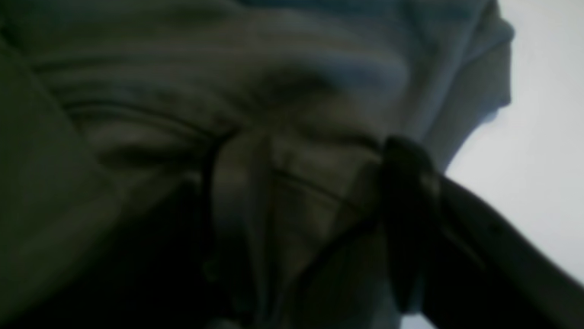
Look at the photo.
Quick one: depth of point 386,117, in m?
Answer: Approx. 0.129 m
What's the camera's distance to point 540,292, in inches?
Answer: Approx. 2.4 in
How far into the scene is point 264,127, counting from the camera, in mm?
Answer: Approx. 129 mm
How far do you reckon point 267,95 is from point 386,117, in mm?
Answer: Approx. 37 mm
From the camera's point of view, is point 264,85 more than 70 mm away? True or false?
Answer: True
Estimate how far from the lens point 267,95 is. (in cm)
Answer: Approx. 13.1 cm
